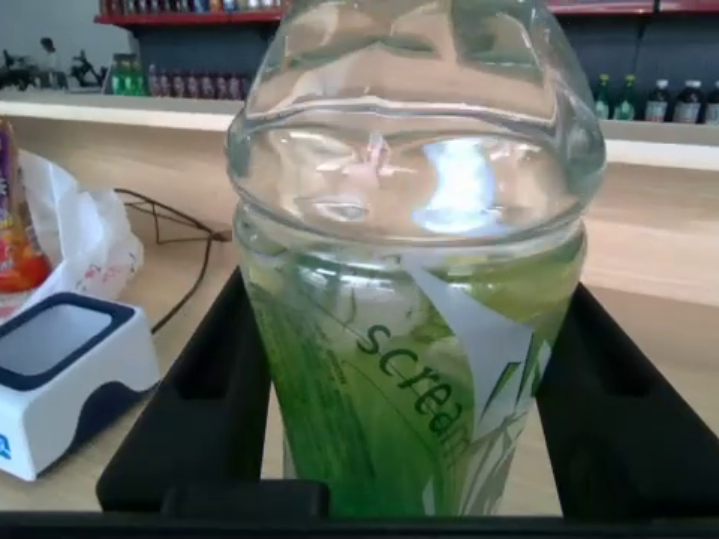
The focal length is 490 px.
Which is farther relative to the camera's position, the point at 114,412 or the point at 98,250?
the point at 98,250

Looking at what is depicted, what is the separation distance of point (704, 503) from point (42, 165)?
616mm

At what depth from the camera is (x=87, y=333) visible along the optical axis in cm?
34.6

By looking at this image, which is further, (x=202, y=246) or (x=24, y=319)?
(x=202, y=246)

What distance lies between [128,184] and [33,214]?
0.889 feet

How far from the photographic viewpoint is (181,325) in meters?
0.481

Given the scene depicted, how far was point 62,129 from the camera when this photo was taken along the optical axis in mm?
817

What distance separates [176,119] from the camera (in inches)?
22.09

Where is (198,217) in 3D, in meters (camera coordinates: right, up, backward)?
(-0.249, 0.080, -0.762)

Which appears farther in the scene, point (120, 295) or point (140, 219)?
point (140, 219)

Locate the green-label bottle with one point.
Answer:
(418, 300)

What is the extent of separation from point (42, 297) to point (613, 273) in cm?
56.4

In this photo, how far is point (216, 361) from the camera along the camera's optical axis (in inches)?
3.62

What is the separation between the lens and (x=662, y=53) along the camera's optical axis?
1.607 meters

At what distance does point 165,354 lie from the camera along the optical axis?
17.25 inches

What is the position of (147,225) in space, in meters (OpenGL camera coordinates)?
(-0.312, 0.065, -0.724)

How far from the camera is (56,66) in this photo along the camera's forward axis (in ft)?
11.496

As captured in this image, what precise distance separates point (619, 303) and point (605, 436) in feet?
1.589
